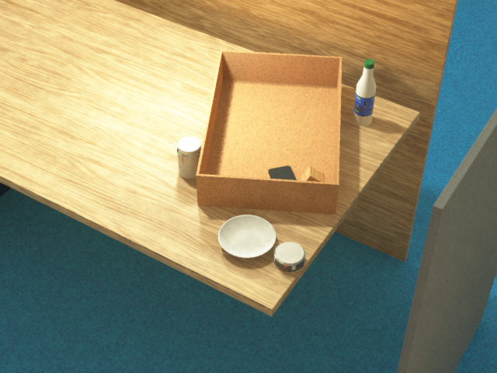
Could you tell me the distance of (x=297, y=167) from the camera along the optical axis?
2649 millimetres

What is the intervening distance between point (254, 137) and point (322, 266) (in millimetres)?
931

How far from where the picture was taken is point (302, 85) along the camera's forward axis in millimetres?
2938

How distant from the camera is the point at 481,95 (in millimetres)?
4279

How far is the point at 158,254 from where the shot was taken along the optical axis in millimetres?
2404

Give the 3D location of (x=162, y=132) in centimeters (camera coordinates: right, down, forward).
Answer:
(-27.2, -17.1, 276.7)

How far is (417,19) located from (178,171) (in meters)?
0.903

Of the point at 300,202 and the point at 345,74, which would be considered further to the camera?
the point at 345,74

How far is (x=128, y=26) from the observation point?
3.189 metres

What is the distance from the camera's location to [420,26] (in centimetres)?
278.9

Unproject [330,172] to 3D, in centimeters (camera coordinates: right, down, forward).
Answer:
(24.7, -4.1, 263.2)

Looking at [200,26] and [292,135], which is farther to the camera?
[200,26]

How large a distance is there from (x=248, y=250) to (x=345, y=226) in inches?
48.61

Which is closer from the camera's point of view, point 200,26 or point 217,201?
point 217,201

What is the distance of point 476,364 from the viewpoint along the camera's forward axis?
10.391 feet

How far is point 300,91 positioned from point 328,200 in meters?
0.568

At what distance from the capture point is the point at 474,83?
4349mm
